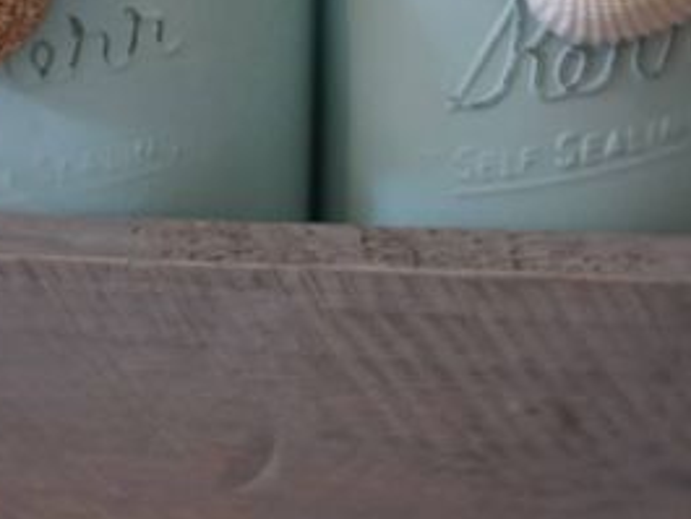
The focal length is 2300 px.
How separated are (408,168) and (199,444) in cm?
9

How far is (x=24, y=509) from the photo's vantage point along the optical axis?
23.4 inches

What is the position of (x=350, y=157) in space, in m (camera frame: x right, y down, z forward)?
(0.00, -0.03, 0.62)

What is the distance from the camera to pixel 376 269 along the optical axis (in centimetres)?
57

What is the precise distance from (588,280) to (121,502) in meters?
0.13

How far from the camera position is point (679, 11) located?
0.56 meters

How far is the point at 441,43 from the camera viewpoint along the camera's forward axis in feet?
1.92

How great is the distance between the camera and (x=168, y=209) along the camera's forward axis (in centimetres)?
61

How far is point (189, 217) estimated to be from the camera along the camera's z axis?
2.00 ft

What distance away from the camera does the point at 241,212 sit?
62 cm

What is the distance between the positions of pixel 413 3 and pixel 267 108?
0.05 metres

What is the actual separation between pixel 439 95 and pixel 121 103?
8 centimetres

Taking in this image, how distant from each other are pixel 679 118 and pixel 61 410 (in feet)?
0.57

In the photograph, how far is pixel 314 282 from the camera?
0.57 m

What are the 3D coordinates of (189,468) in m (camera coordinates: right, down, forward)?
(-0.04, 0.05, 0.59)

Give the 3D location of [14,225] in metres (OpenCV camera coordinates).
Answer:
(-0.08, -0.01, 0.58)

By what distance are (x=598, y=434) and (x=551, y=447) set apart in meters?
0.01

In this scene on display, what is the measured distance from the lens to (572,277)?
567 millimetres
